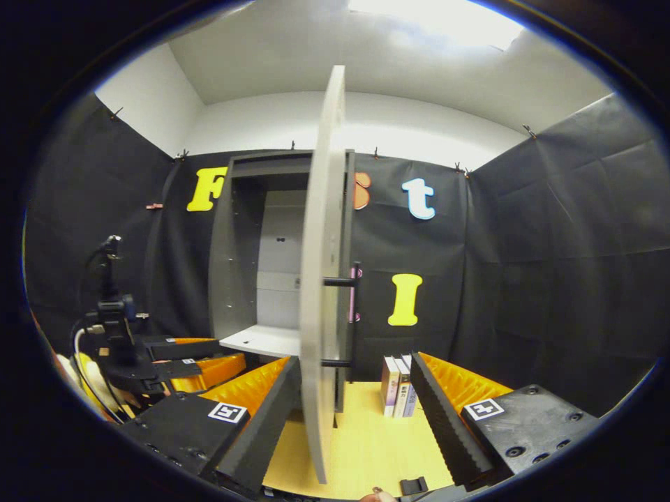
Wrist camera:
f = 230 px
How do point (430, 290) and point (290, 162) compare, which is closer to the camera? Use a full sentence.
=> For point (430, 290) versus point (290, 162), closer to the camera is point (290, 162).
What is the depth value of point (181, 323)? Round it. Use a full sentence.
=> Seen from the camera, point (181, 323) lies at a depth of 99 cm.
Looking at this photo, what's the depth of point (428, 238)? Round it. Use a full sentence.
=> In this image, the depth of point (428, 238) is roughly 117 cm.
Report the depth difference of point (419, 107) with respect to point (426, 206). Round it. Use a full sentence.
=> Along the viewing axis, point (419, 107) lies beyond point (426, 206) by 42 cm.
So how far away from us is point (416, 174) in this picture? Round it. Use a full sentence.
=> The distance from the camera to point (416, 174) comes out to 122 cm.
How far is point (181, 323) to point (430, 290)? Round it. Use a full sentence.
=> A string stretched from point (181, 323) to point (430, 290) would measure 143 cm.
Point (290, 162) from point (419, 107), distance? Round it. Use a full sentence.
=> Between point (290, 162) and point (419, 107), the distance is 182 cm.
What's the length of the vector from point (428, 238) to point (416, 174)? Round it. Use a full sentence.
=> The vector from point (428, 238) to point (416, 174) has a length of 45 cm.
